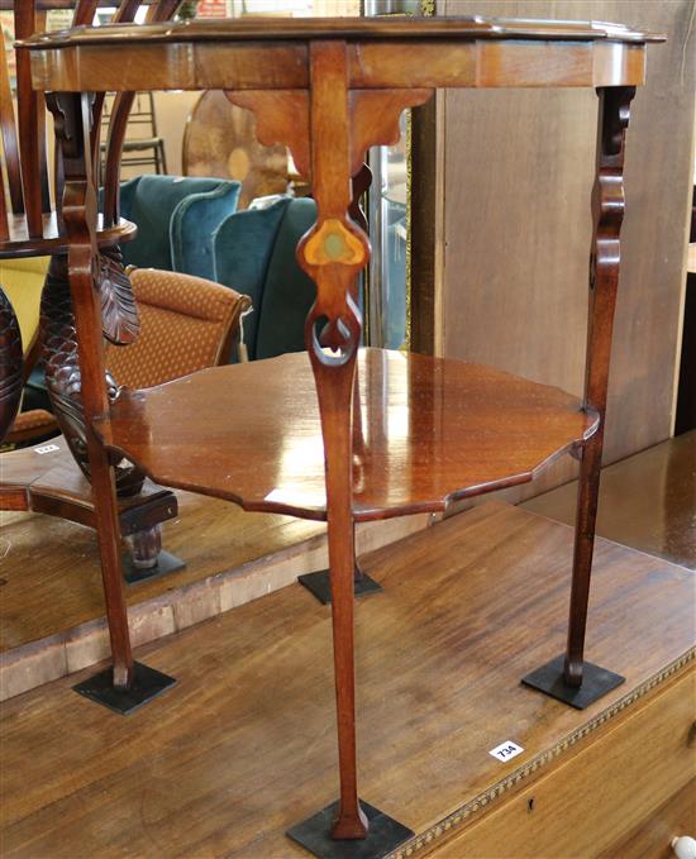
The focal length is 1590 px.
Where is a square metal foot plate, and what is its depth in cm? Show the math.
Position in the image: (129, 696)
Endpoints: (76, 691), (175, 682)
Apparent size = √((175 - 76)² + (691 - 682)²) = 99 px
Real size ≈ 11.6 cm
Distance from the camera = focal length · real size / apparent size = 1590 · 11.6 / 99 = 186.3 cm
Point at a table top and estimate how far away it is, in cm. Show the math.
Position in the image: (363, 42)
Endpoints: (34, 57), (662, 37)
Apparent size = √((662 - 34)² + (57 - 37)²) = 628 px
Real size ≈ 56.2 cm
Distance from the camera = focal length · real size / apparent size = 1590 · 56.2 / 628 = 142.3 cm
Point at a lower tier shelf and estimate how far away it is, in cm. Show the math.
Position in the image: (392, 433)
Endpoints: (100, 433), (594, 429)
Apparent size = √((594 - 100)² + (433 - 429)²) = 494 px
Real size ≈ 52.7 cm
Distance from the camera = focal length · real size / apparent size = 1590 · 52.7 / 494 = 169.6 cm
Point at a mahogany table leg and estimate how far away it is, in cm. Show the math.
Position in the image: (599, 354)
Endpoints: (573, 704), (614, 91)
Apparent size = √((614 - 573)² + (704 - 91)²) = 614 px
Real size ≈ 65.9 cm
Distance from the camera = focal length · real size / apparent size = 1590 · 65.9 / 614 = 170.7 cm
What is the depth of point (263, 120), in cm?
142.4
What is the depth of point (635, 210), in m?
2.589
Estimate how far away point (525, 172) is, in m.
2.325
